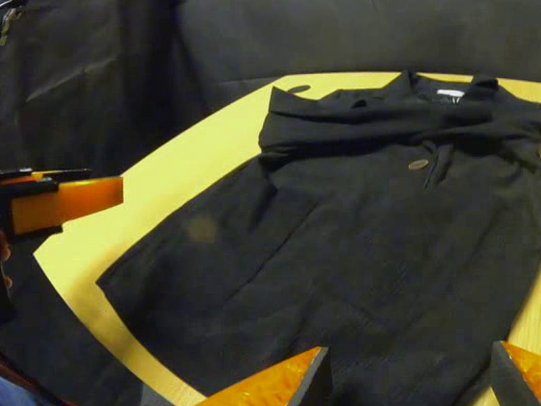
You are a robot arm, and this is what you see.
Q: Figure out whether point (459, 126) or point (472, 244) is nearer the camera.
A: Point (472, 244), I think.
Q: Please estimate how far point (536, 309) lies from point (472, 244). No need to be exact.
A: 7 centimetres
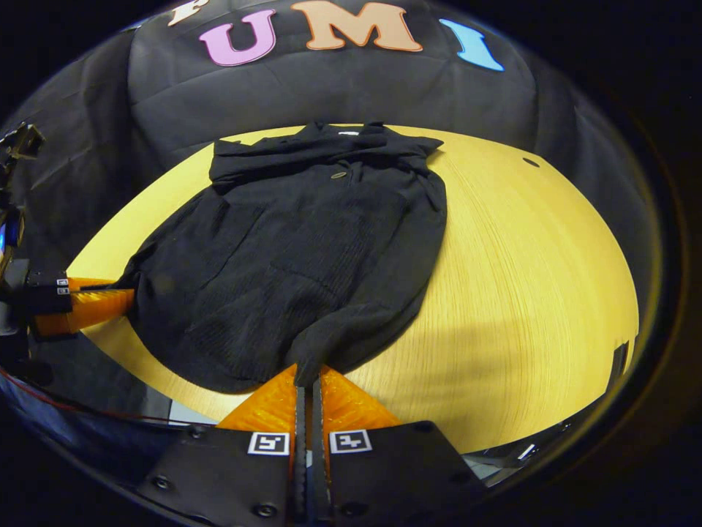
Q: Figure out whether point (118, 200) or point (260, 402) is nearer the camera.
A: Point (260, 402), I think.
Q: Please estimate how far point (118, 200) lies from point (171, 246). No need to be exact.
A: 83 centimetres
